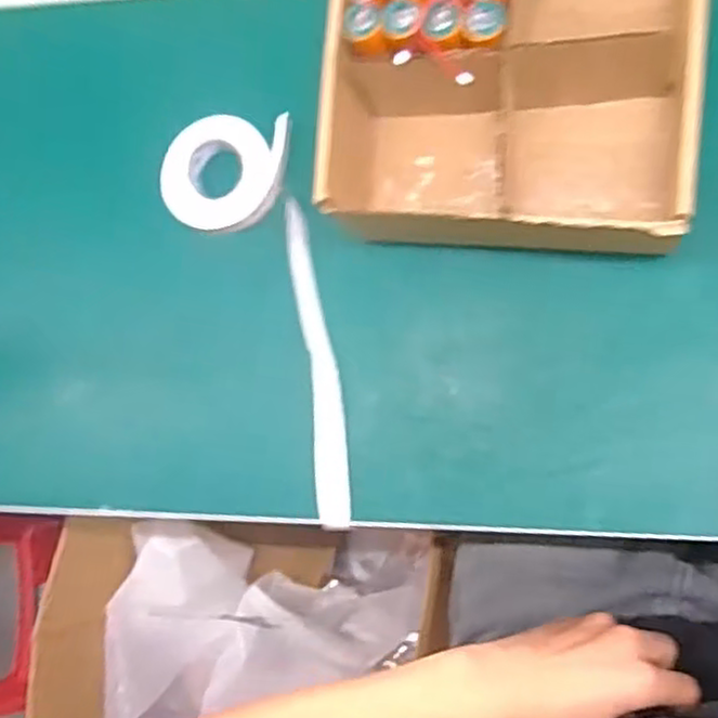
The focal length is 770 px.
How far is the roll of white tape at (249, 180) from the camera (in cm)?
49.4
